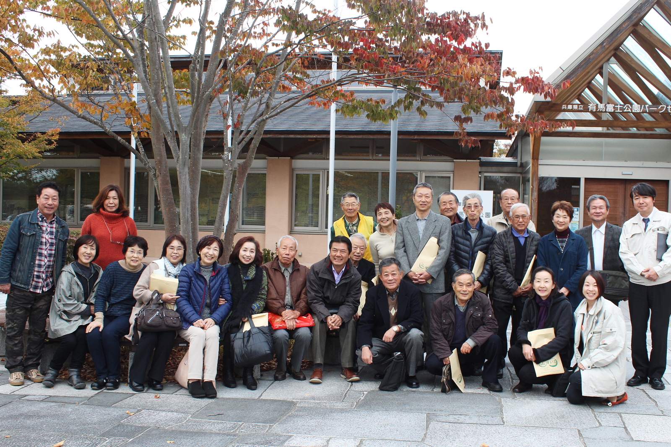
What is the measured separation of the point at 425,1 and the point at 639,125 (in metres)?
8.19

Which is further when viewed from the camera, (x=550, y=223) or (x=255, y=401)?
(x=550, y=223)

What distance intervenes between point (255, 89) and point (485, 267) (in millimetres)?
3813

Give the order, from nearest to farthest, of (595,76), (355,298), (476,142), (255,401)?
(255,401), (355,298), (476,142), (595,76)

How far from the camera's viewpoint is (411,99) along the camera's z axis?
5.92 metres

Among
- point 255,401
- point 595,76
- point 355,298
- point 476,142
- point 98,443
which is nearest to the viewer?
point 98,443

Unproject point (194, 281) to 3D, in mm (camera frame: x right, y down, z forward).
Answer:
(-1320, 547, 4754)

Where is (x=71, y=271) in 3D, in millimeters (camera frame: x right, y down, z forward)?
(-2480, 454, 4766)

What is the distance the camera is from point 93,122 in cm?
564

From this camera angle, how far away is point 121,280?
4816 mm

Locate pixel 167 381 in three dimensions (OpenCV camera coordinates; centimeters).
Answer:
(-160, 151, 482)

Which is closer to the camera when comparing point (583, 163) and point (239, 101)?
point (239, 101)

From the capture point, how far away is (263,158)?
12953 mm

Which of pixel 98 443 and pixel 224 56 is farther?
pixel 224 56

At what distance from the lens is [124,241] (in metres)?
5.18

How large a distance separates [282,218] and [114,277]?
7979 mm

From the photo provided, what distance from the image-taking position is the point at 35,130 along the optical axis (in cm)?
1238

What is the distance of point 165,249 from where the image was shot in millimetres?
4926

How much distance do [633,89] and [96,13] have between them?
10.9m

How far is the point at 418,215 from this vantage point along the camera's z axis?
17.6 ft

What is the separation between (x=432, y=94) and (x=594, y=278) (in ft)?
32.4

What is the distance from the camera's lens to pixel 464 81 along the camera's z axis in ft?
17.1

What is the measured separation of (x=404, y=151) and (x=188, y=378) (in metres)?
9.07
